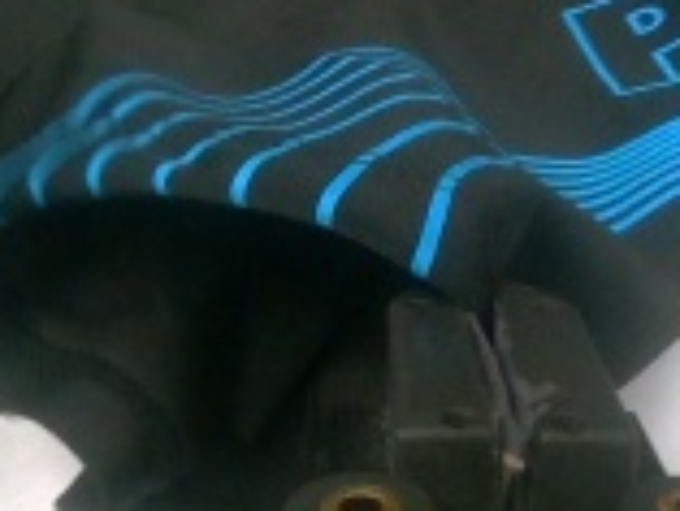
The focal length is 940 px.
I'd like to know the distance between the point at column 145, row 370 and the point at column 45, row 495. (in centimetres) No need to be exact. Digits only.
5
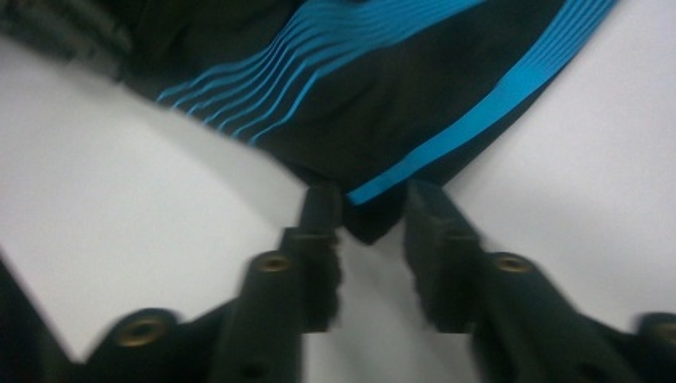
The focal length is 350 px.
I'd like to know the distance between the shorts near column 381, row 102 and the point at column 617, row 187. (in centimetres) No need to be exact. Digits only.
10
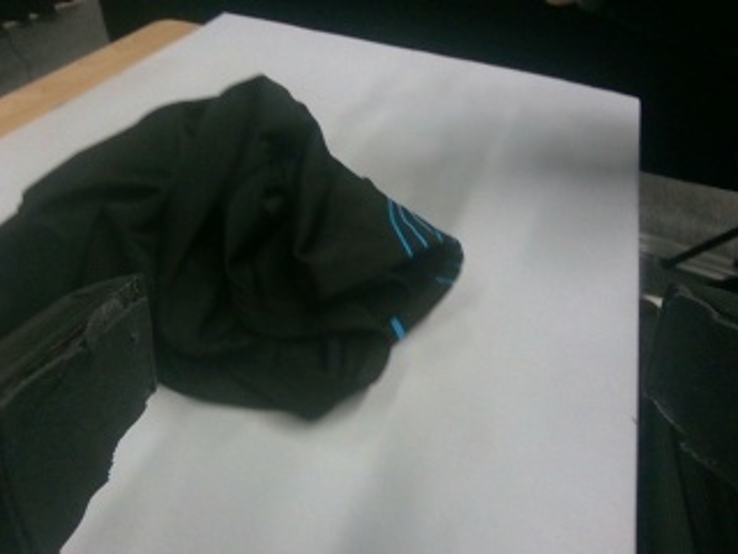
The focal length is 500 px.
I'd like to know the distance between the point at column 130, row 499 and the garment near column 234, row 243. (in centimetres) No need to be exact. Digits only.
12
